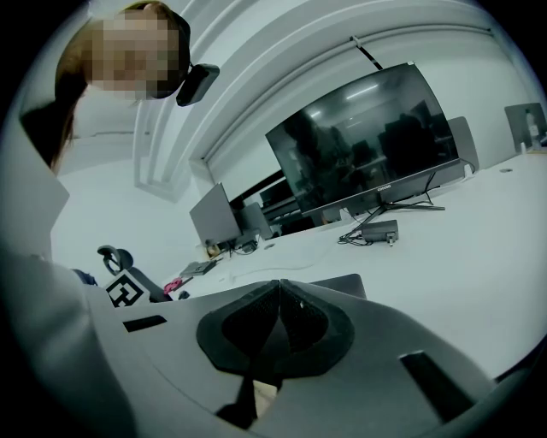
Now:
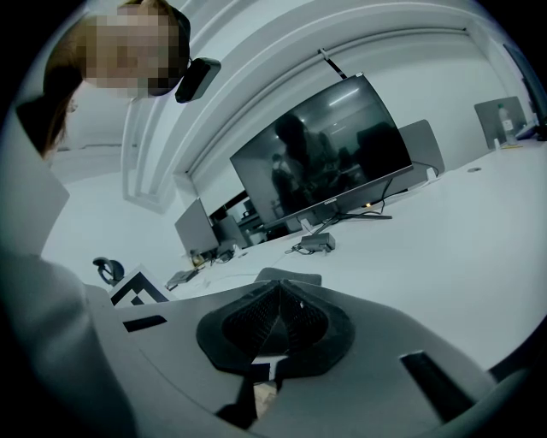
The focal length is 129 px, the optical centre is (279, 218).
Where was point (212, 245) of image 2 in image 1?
[231, 235]
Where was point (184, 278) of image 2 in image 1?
[200, 270]
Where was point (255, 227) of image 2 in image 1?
[276, 217]
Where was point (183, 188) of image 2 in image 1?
[199, 175]
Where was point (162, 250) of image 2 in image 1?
[174, 239]
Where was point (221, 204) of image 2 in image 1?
[240, 192]
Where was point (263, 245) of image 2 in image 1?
[292, 236]
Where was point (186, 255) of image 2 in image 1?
[201, 245]
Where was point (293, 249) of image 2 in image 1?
[342, 240]
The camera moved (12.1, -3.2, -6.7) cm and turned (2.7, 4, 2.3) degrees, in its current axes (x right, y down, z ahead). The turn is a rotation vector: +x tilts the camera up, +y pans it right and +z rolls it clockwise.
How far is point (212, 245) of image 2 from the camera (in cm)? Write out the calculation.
Match in image 1: (231, 235)
Lens distortion: small
With the camera's turn undone = (231, 235) rotated by (-2.7, -4, -2.3) degrees = (221, 244)
Shift in x = 221 − 212 = 9 px, too small to triangulate
Depth by eye ≈ 84.1 cm
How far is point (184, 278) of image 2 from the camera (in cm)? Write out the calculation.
Match in image 1: (200, 270)
Lens distortion: too large to triangulate
Depth by eye ≈ 69.5 cm
